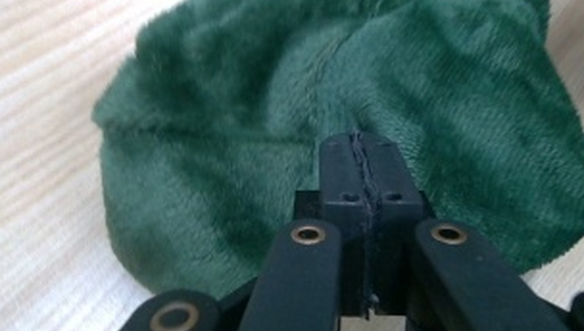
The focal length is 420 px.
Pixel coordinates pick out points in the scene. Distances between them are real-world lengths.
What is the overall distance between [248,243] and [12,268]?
9.4 centimetres

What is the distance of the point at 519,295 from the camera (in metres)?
0.056

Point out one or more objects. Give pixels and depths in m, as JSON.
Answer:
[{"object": "cloth", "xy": [289, 76], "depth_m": 0.131}]

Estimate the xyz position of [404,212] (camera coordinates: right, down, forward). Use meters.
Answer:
(0.021, 0.009, 0.076)

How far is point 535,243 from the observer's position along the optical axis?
0.327 feet

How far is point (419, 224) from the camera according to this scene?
7.3 cm

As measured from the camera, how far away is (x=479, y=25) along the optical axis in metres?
0.124

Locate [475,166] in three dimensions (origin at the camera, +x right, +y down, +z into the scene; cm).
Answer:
(4.7, 0.0, 10.5)

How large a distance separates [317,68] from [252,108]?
0.024 metres

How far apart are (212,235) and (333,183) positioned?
0.033 meters

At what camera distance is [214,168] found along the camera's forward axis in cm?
11.4

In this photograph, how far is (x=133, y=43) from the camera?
0.186 metres

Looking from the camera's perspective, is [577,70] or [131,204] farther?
[577,70]

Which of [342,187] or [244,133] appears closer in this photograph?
[342,187]

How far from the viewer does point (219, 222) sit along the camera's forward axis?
9.7 cm

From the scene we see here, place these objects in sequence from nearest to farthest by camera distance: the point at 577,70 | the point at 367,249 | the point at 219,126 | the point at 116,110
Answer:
1. the point at 367,249
2. the point at 116,110
3. the point at 219,126
4. the point at 577,70

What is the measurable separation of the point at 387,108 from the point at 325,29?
0.046 meters

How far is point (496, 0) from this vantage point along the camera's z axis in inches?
5.07
